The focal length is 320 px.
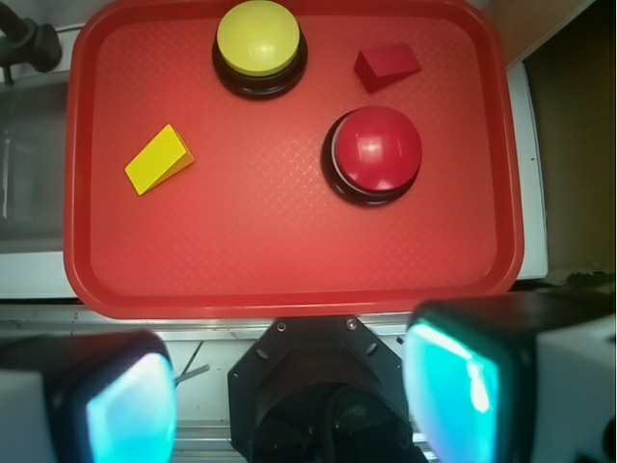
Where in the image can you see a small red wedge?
(387, 66)

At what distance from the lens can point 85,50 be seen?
279 millimetres

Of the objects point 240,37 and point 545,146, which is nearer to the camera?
point 240,37

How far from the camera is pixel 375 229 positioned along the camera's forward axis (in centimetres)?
28.9

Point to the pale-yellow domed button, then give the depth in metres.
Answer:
(258, 43), 0.261 metres

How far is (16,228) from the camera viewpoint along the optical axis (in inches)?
11.39

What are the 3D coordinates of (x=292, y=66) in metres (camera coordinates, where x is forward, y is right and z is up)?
(0.274, 0.000, 0.149)

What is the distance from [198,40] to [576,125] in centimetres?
36.5

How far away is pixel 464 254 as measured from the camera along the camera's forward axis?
290 mm

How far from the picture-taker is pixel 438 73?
301 millimetres

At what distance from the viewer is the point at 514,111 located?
1.040 ft

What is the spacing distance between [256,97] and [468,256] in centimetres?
24.4

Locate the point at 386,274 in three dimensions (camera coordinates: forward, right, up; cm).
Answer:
(28.7, 8.4, -3.5)

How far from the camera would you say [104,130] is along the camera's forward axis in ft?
0.945

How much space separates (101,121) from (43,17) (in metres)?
0.127

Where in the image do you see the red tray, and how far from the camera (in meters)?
[289,271], 0.284 meters

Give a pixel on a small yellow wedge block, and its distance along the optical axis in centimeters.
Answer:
(159, 159), 26.9 centimeters

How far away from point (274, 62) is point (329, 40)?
0.075m

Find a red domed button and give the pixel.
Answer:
(374, 152)

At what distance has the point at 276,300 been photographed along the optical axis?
274 mm
